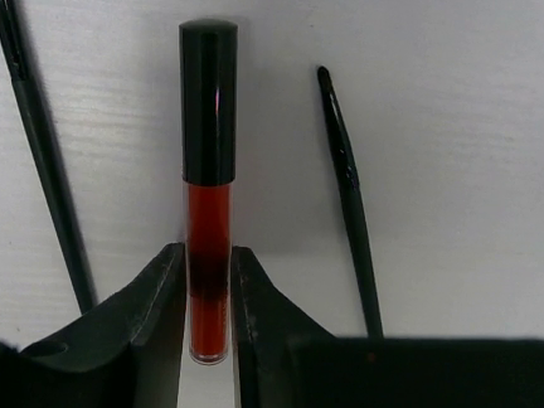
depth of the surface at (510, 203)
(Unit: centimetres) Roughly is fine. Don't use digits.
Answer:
Fifteen centimetres
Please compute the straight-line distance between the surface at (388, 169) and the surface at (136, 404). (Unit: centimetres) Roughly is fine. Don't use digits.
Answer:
Ten centimetres
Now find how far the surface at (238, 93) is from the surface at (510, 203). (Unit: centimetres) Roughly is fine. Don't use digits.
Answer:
Nine centimetres
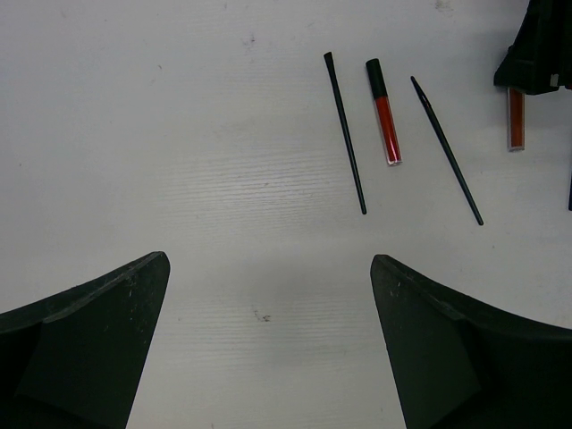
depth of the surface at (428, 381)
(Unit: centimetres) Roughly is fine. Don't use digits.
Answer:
Nine centimetres
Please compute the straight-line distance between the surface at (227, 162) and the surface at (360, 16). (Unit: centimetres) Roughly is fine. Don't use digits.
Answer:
Twenty centimetres
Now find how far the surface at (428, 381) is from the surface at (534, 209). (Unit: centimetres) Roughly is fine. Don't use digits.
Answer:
Thirty-three centimetres
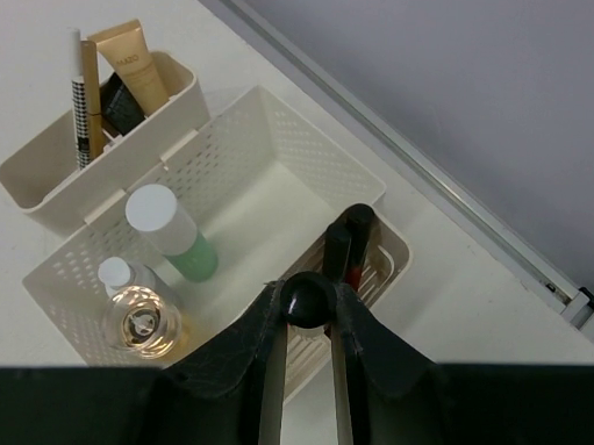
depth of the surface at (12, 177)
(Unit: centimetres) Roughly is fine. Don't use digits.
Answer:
Twenty-seven centimetres
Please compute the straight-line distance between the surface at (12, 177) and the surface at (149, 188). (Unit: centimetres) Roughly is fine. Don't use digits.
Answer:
Eight centimetres
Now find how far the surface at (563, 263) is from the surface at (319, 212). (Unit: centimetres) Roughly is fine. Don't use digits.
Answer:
Twenty-two centimetres
